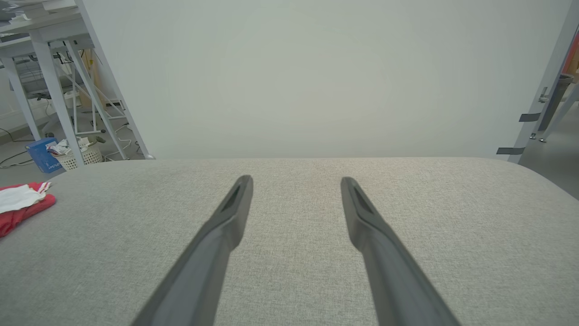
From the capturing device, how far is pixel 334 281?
22.3 cm

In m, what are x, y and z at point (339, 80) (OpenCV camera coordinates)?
(0.127, -0.207, 0.565)

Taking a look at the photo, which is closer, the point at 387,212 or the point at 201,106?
the point at 387,212

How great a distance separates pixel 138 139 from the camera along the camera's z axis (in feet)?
2.690

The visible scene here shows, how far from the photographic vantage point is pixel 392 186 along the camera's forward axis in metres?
0.352

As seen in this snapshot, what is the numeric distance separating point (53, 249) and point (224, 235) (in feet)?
1.276

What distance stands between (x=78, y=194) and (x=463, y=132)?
2.899ft

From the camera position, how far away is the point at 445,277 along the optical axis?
0.707 feet

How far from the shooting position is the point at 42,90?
1873 mm

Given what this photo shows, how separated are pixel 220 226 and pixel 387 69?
573mm

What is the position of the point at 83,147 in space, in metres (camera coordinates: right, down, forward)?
(-1.233, -0.090, 1.292)

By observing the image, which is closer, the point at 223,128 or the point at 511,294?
the point at 511,294

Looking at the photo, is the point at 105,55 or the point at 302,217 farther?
the point at 105,55

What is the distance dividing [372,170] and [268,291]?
27.2 centimetres

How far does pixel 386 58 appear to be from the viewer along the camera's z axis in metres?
0.518

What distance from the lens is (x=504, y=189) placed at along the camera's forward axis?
332mm

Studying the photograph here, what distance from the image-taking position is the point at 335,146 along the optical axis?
0.661 meters
